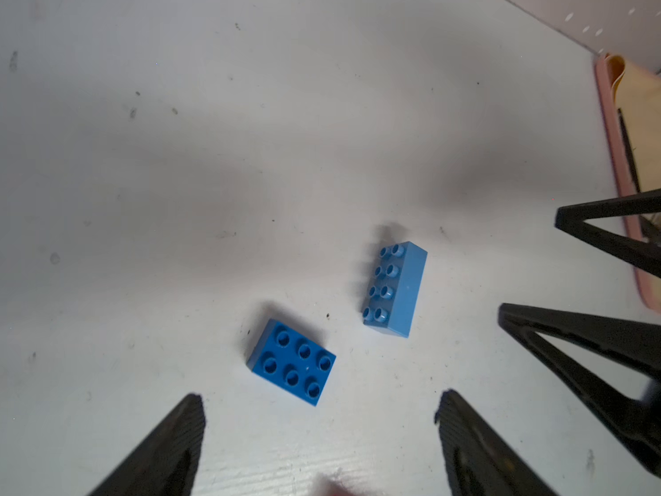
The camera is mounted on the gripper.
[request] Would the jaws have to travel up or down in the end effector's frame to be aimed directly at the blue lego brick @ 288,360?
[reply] Shift down.
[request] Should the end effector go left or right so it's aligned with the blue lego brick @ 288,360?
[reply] From what I can see, left.
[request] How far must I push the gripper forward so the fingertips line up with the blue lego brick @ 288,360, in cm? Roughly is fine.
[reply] Approximately 7 cm.
